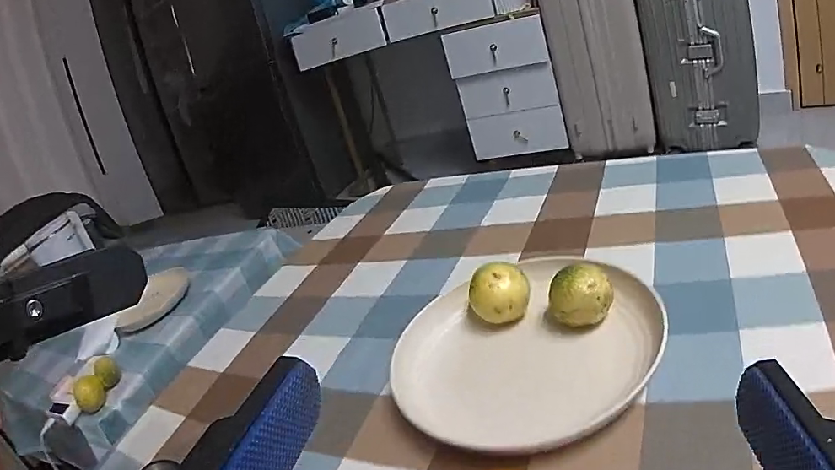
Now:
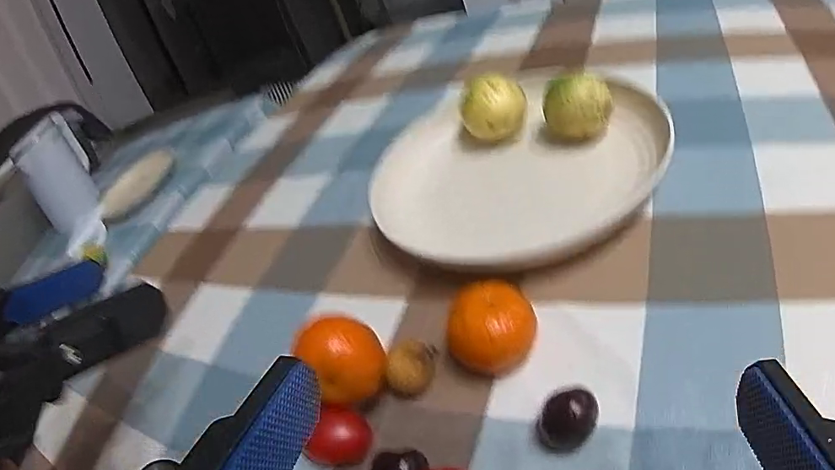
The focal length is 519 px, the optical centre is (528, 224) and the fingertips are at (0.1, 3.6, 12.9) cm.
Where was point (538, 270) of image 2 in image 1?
[542, 454]
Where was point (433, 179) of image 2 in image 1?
[447, 362]
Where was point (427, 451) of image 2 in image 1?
out of view
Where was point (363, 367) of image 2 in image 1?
out of view
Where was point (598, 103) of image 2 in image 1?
[598, 293]
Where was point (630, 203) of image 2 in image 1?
[626, 396]
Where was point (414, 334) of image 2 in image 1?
out of view
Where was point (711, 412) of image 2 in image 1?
out of view
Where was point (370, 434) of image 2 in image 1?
out of view
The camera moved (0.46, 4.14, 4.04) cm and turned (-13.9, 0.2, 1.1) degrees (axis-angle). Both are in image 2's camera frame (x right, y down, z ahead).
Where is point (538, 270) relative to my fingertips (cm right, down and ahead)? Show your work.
Match in image 1: (542, 454)
Lens distortion: too large to triangulate
Depth ≈ 29.5 cm
Right of the camera = (x - centre x) * depth / focal length = (538 - 528) * 29.5 / 519 = 0.6 cm
Down from the camera = (y - centre y) * depth / focal length = (270 - 224) * 29.5 / 519 = 2.6 cm
Offset = (right, down, depth) - fingertips = (0.6, 2.6, 29.5) - (0.1, 3.6, 12.9) = (0.5, -1.0, 16.6) cm
If I closed now, would that point be between the fingertips? no
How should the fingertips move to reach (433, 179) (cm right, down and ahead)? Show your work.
Match in image 1: (447, 362)
Lens distortion: too large to triangulate
Depth ≈ 38.0 cm
Right of the camera = (x - centre x) * depth / focal length = (433 - 528) * 38.0 / 519 = -7.0 cm
Down from the camera = (y - centre y) * depth / focal length = (179 - 224) * 38.0 / 519 = -3.3 cm
Offset = (right, down, depth) - fingertips = (-7.0, -3.3, 38.0) - (0.1, 3.6, 12.9) = (-7.1, -6.9, 25.1) cm
If I closed now, would that point be between the fingertips? no
